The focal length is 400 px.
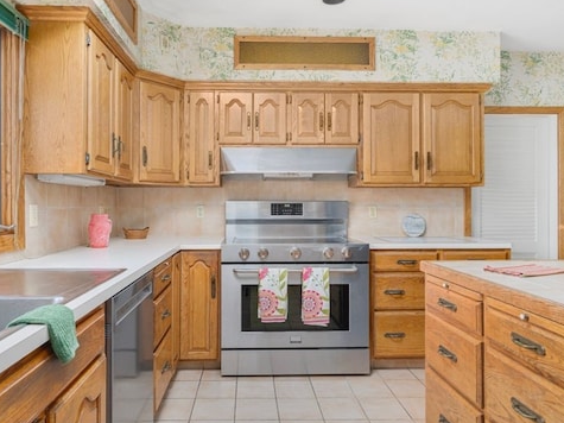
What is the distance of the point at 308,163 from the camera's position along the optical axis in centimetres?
304

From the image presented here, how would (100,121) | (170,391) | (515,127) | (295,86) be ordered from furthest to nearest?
(515,127), (295,86), (170,391), (100,121)

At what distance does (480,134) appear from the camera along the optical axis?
3.20 metres

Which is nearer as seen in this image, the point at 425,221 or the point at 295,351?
the point at 295,351

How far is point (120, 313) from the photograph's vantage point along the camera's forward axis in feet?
4.79

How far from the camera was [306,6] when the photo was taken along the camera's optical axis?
2.75 m

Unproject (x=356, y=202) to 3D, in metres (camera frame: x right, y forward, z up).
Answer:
(0.62, 3.43, 0.08)

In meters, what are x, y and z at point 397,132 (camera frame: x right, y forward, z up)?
(0.87, 3.12, 0.60)

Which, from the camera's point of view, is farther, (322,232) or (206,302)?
(322,232)

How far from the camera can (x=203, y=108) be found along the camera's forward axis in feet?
9.81

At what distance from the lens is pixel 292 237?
129 inches

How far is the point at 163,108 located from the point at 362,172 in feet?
5.15

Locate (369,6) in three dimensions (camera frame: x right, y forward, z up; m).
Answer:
(0.60, 2.77, 1.40)

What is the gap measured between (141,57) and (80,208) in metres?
1.16

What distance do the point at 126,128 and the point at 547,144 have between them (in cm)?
355

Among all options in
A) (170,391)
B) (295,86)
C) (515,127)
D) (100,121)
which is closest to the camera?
(100,121)

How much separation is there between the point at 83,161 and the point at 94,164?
0.34 feet

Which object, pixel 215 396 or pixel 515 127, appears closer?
pixel 215 396

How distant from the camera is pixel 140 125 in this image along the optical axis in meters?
2.78

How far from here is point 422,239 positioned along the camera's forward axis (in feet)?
10.5

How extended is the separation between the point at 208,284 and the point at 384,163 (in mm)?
1593

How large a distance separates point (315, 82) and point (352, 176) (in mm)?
794

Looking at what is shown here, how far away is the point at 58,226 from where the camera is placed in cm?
221
